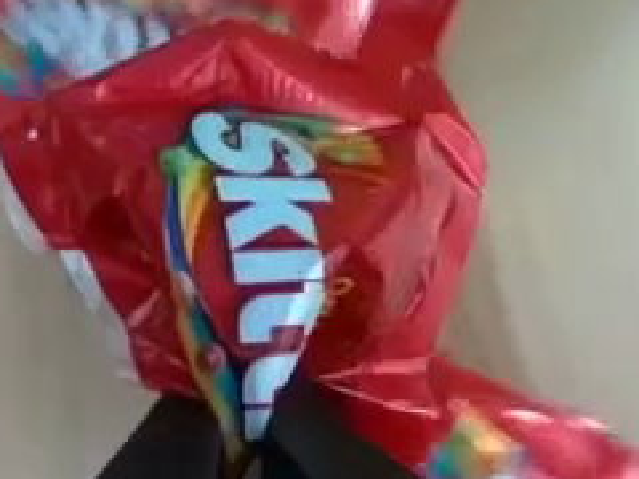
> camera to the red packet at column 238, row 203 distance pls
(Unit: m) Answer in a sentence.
Measured from the camera, the red packet at column 238, row 203 is 0.106 m away.
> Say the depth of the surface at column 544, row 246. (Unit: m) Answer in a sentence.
The distance between the lens and the surface at column 544, row 246 is 0.163 m.
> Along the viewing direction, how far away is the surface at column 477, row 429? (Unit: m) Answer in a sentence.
The distance between the lens and the surface at column 477, row 429 is 0.136 m.
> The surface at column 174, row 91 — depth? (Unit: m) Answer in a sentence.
Looking through the camera, the surface at column 174, row 91 is about 0.118 m away.
